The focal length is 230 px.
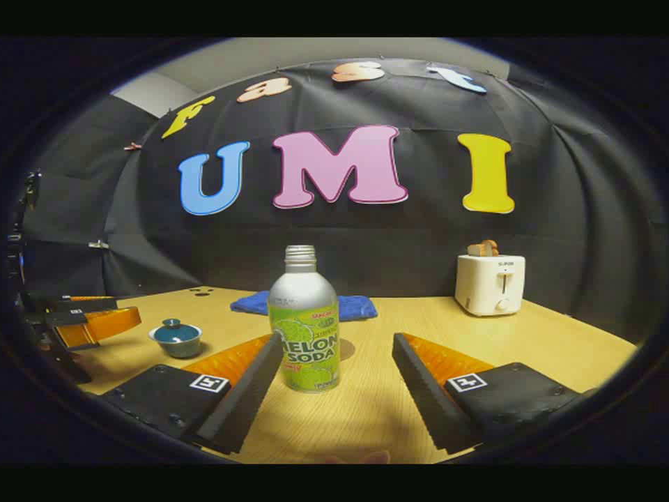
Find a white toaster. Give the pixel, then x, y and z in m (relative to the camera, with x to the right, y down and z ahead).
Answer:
[490,282], at (0.339, 0.076, 0.396)

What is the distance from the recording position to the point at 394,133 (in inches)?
20.95

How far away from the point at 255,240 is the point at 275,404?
0.535 metres

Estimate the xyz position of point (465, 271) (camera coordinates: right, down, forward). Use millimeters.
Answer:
(330, 57, 490)

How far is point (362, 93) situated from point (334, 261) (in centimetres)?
61.5

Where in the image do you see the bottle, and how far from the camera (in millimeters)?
(304, 323), 200 millimeters

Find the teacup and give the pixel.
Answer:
(177,337)

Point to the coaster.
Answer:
(347,348)

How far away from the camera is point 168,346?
22.9 centimetres

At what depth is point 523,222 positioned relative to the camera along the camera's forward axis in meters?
0.511

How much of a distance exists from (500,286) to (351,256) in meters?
0.388

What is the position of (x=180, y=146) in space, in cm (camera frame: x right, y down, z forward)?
(-58.2, -44.9, 60.2)

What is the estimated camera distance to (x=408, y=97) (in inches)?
20.43

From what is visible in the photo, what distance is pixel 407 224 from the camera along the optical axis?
1.844 feet

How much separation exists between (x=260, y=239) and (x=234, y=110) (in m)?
0.558

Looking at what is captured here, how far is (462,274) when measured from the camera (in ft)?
1.692

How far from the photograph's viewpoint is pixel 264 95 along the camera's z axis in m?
0.577

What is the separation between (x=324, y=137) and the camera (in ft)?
1.845
